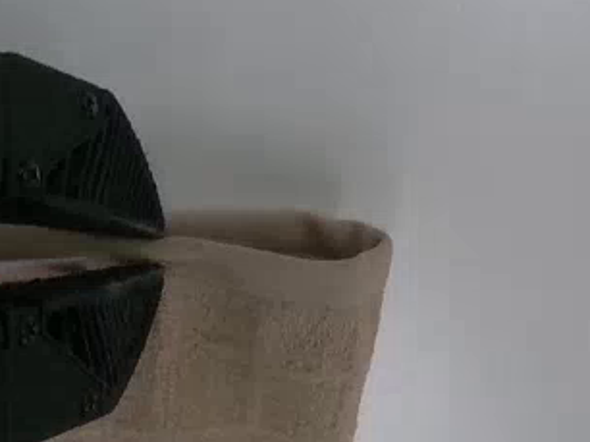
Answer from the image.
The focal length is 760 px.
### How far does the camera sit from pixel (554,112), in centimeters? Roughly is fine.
27 cm

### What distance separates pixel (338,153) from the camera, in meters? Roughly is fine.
0.24 m

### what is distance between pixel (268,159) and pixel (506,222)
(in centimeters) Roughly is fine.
10 cm

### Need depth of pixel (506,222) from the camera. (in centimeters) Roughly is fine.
28 cm

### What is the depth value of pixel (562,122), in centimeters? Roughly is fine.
27 cm

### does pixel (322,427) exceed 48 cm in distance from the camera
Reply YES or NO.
NO

